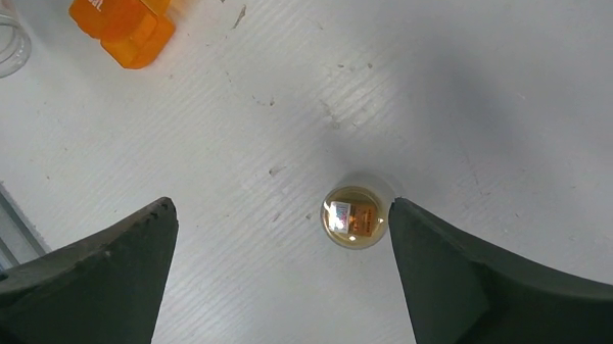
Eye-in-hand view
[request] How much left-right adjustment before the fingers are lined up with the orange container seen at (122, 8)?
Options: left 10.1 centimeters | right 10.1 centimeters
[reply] left 10.1 centimeters
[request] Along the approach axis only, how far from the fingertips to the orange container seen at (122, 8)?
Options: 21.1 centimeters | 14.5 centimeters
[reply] 14.5 centimeters
